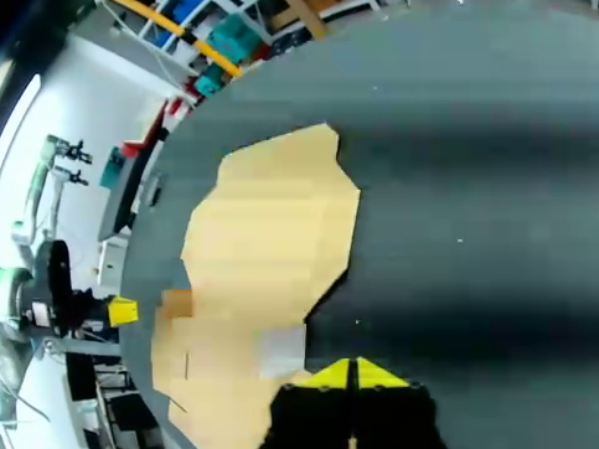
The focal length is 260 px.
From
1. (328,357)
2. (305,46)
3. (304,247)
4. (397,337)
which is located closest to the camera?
(397,337)

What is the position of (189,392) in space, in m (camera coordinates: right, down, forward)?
(-0.160, 0.212, 0.272)

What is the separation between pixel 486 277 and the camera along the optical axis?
0.396ft

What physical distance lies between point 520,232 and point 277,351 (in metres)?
0.20

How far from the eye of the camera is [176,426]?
0.28 m

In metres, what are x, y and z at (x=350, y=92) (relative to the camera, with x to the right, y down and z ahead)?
(0.047, -0.142, 0.247)

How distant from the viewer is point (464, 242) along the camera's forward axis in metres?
0.14

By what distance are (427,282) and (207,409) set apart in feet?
0.94

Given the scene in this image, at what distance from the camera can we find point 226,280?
0.883 ft

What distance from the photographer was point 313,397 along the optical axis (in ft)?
0.21

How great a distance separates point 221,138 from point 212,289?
251 mm

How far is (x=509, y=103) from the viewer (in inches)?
5.43

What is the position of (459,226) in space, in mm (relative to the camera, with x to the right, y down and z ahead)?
(99, -1, 141)

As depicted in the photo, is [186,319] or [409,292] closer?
[409,292]

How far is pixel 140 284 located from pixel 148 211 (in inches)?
7.52

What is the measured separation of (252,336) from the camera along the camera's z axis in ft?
0.73

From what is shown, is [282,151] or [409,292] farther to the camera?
[282,151]

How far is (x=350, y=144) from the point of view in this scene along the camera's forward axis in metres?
0.22

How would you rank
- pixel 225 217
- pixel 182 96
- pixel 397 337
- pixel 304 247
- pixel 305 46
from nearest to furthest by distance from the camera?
1. pixel 397 337
2. pixel 304 247
3. pixel 225 217
4. pixel 305 46
5. pixel 182 96

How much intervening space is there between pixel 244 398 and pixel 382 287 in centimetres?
17.5

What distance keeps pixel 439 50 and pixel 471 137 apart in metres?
0.13

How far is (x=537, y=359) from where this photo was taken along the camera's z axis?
0.08 metres

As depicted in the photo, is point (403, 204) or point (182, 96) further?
point (182, 96)
